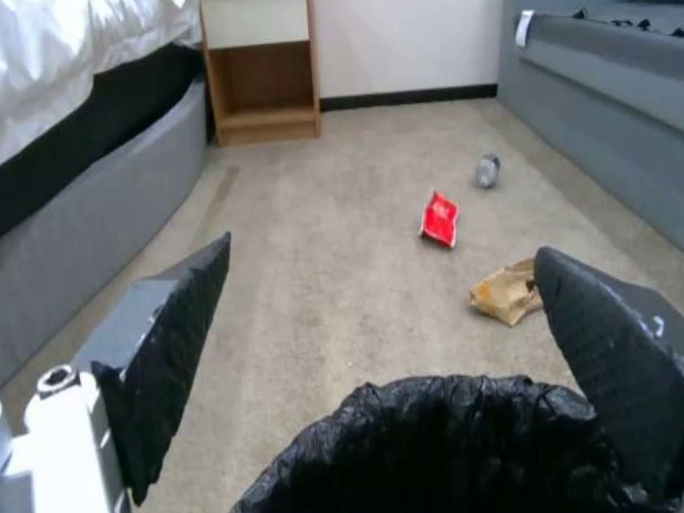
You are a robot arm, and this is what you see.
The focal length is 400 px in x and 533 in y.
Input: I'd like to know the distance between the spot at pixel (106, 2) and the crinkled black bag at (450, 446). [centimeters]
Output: I'd say 97.0 centimeters.
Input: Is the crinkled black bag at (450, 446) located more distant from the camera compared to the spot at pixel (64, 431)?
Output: Yep.
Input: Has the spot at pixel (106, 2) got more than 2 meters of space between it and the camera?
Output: Nope.
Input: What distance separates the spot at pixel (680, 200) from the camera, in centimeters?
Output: 80.7 centimeters, roughly.
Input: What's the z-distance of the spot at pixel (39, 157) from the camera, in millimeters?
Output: It's about 706 millimeters away.
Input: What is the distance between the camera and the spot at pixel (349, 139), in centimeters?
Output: The depth is 152.6 centimeters.
